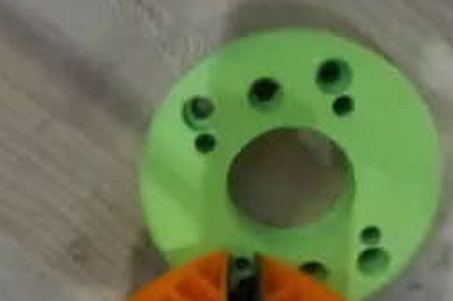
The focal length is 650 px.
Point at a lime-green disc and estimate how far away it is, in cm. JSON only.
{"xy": [295, 79], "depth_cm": 18.0}
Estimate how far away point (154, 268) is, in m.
0.222
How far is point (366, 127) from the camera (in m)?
0.184
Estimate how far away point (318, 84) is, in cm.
18.1
